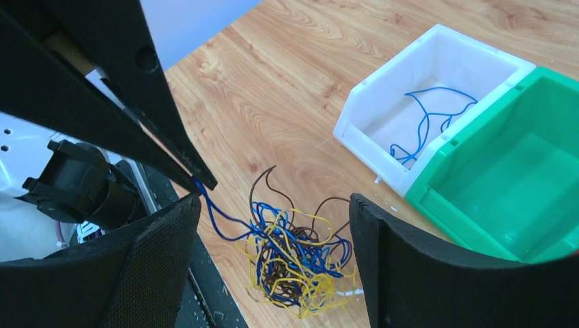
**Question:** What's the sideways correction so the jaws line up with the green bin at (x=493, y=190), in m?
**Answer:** right: 0.232 m

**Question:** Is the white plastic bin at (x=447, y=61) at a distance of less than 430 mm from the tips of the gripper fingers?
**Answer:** yes

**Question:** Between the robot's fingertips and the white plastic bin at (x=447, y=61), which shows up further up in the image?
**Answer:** the white plastic bin at (x=447, y=61)

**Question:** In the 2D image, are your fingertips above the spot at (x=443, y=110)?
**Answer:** no

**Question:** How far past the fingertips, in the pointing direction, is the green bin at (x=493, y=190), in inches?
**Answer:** ~4.0 in

